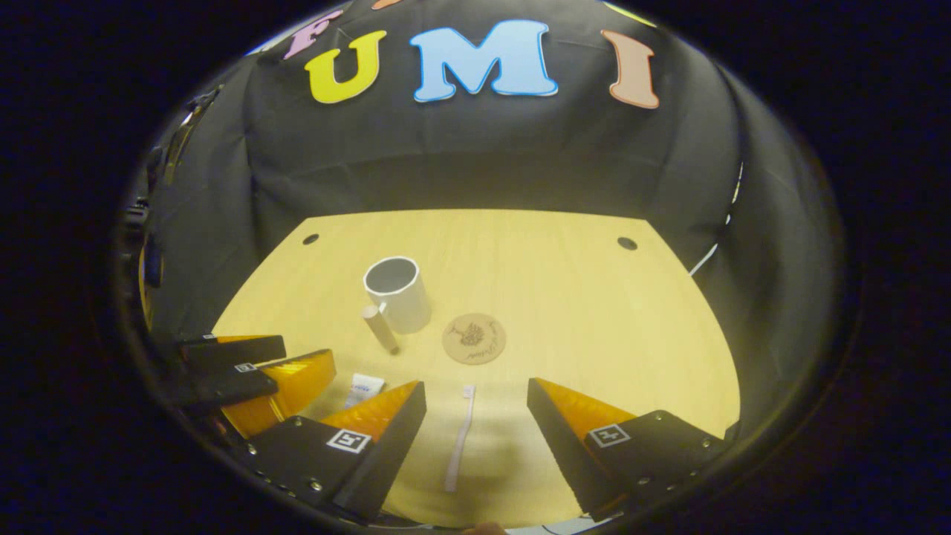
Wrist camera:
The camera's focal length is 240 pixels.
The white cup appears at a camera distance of 31.7 centimeters.
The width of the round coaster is 8.3 centimeters.
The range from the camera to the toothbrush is 25.1 centimeters.
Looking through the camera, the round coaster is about 30.4 centimeters away.
